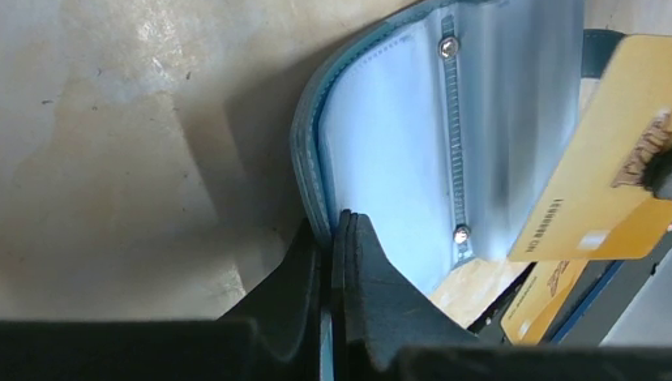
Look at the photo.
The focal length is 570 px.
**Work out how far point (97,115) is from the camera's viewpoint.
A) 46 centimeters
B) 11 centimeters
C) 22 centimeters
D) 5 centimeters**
B) 11 centimeters

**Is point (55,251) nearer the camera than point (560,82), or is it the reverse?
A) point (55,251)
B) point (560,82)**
A) point (55,251)

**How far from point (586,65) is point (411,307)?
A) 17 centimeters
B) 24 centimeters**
A) 17 centimeters

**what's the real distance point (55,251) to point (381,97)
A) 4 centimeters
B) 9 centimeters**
B) 9 centimeters

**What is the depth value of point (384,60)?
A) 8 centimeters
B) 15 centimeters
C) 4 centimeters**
B) 15 centimeters

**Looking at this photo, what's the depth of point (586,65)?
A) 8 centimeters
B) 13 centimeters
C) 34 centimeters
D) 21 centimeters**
D) 21 centimeters

